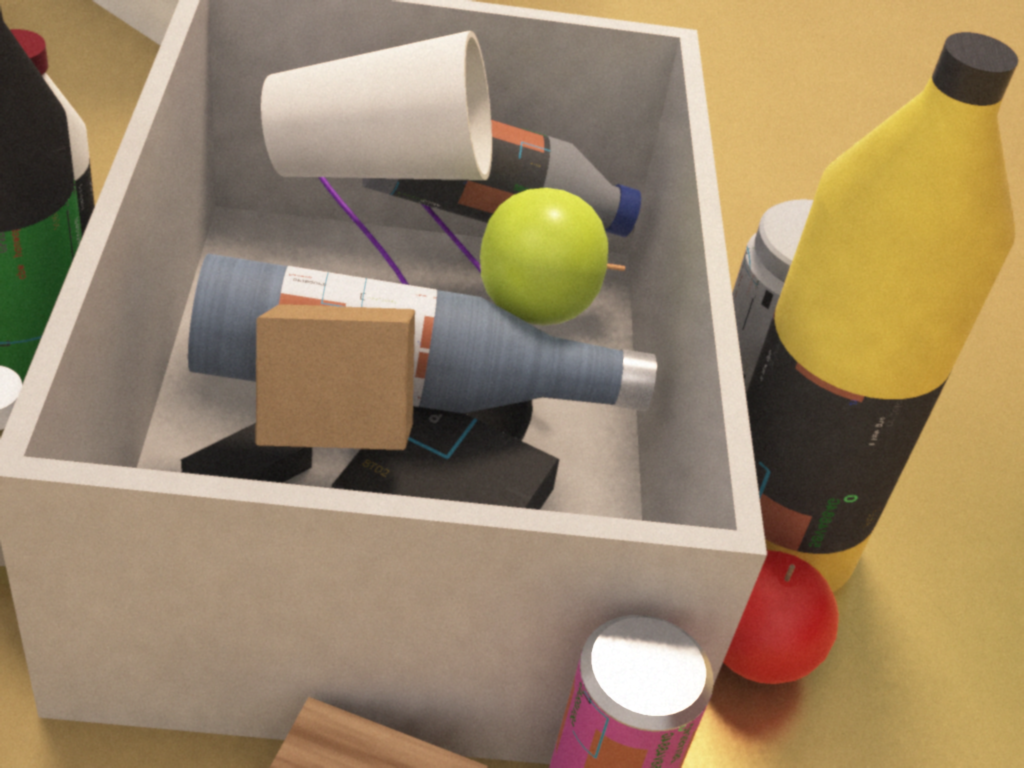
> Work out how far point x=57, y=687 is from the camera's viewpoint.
approximately 61.4cm
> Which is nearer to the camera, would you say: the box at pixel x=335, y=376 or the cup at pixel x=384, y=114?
the box
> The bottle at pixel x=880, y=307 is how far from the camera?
approximately 59.5cm
